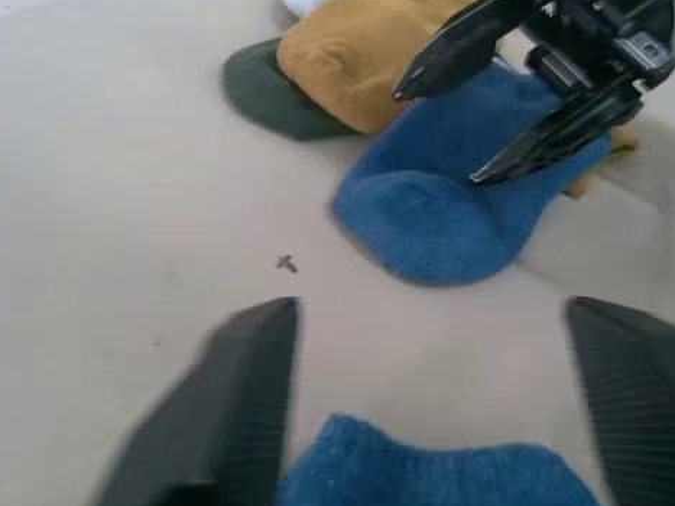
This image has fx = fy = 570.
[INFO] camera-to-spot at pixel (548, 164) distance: 217 millimetres
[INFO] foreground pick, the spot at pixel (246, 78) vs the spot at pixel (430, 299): the spot at pixel (430, 299)
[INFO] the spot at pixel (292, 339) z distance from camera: 102 millimetres
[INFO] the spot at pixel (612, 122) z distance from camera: 218 millimetres
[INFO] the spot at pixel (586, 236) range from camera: 240 millimetres
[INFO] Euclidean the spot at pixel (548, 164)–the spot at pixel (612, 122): 31 millimetres
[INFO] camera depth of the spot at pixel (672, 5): 213 millimetres
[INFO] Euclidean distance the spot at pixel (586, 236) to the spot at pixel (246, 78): 166 millimetres
